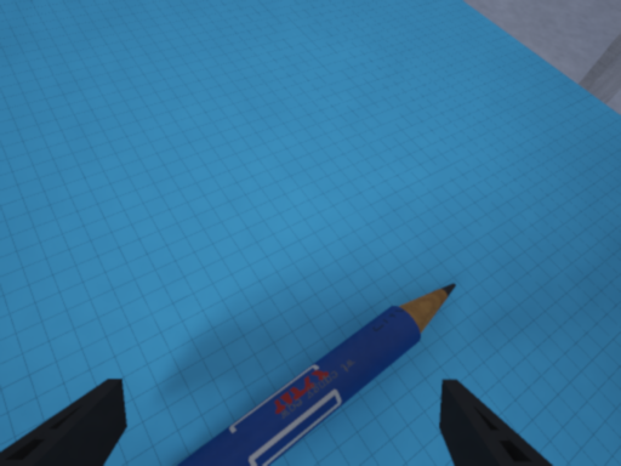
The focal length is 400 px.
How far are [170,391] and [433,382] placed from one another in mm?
94

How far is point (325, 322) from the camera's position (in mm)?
155

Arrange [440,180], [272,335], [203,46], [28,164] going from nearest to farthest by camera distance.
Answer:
1. [272,335]
2. [28,164]
3. [440,180]
4. [203,46]

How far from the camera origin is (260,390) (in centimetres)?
13.8

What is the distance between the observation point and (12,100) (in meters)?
0.194

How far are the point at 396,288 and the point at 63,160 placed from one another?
6.19 inches

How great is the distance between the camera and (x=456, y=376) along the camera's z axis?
150 millimetres

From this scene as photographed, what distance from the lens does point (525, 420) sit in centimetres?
14.5

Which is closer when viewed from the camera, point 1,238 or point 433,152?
point 1,238

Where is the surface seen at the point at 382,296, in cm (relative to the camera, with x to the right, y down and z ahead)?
(3.0, 2.6, 16.4)

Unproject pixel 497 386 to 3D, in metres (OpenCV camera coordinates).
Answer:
(0.071, 0.058, 0.150)

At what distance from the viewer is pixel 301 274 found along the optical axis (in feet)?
0.540

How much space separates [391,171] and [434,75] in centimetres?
9.4

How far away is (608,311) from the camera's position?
0.577 feet

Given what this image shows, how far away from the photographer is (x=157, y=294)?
5.96 inches

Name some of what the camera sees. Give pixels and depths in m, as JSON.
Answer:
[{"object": "marker", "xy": [320, 387], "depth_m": 0.126}]

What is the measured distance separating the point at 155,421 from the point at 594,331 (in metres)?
0.176

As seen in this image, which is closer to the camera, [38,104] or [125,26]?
[38,104]
